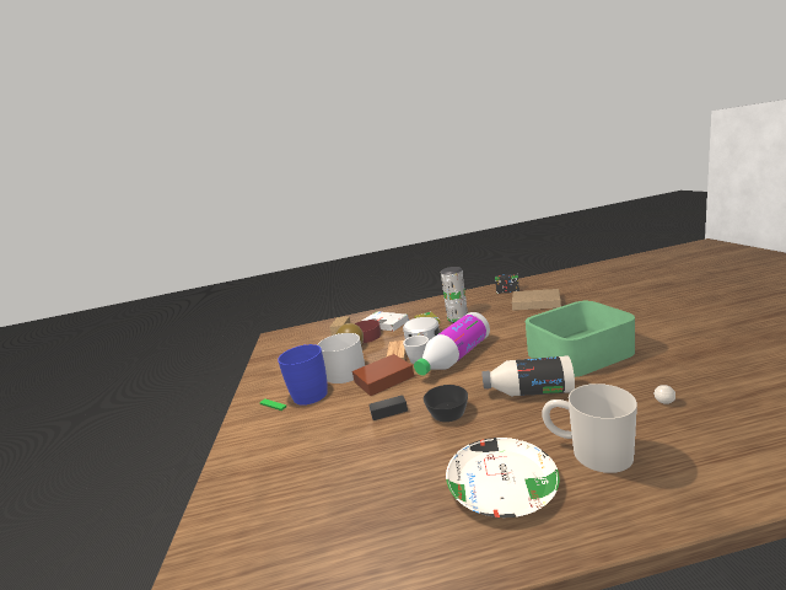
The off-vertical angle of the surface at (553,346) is 0°.
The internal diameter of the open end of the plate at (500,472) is 14 centimetres.
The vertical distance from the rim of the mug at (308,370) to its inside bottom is 9 centimetres.
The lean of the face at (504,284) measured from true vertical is 0°.
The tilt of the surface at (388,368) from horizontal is 2°.
